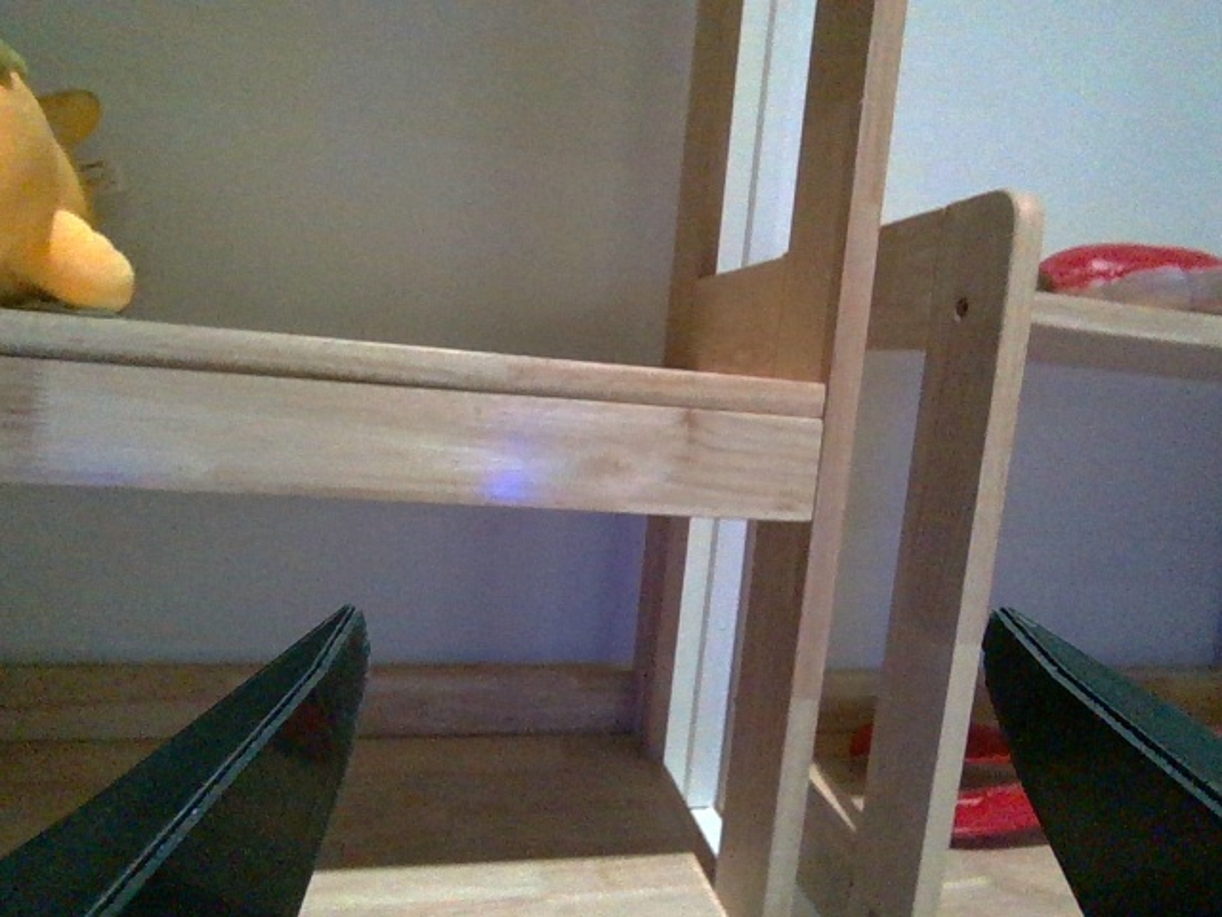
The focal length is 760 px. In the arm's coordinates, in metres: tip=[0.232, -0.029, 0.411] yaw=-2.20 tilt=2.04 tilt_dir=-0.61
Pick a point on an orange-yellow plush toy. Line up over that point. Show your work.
Orange-yellow plush toy: pixel (52, 256)
Going straight down, the gripper lands: below the picture
Error right in the picture ≈ -0.302 m
Error up in the picture ≈ 0.298 m
Picture right, in the arm's axes = (cos(yaw), sin(yaw)) = (cos(-2.20), sin(-2.20)) = (-0.589, -0.808)
Picture up, in the arm's axes = (-sin(yaw), cos(yaw)) = (0.808, -0.589)
Move = error right × picture right + error up × picture up = -0.302 × (-0.589, -0.808) + 0.298 × (0.808, -0.589) = (0.419, 0.068) m
Goal = tip + move = (0.232, -0.029) + (0.419, 0.068) = (0.651, 0.039) m
Length of the move = √(0.419² + 0.068²) = 0.424 m
Lined up to begin with (within 0.02 m)? 0.424 ≥ 0.02, so no
